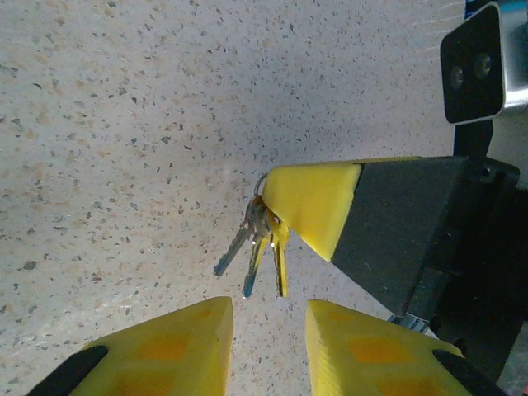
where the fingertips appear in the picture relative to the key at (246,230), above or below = below
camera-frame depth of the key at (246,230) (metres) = 0.130
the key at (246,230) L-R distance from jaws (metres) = 0.009 to the left
